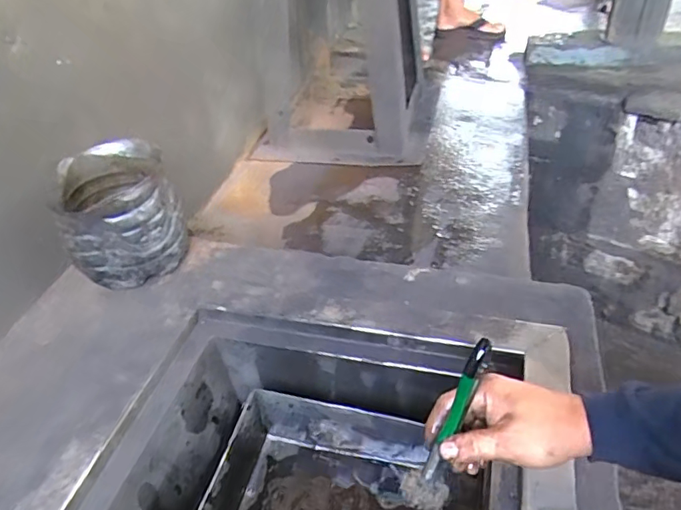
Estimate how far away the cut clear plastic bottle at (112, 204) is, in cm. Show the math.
Edges: (89, 148), (142, 286)
Physical size ≈ 21.5 cm
Apparent size = sqrt((142 - 89)^2 + (286 - 148)^2) = 148 px
Focal length ≈ 510 px
Distance from the camera = focal length * physical size / apparent size = 510 * 21.5 / 148 = 74.1 cm
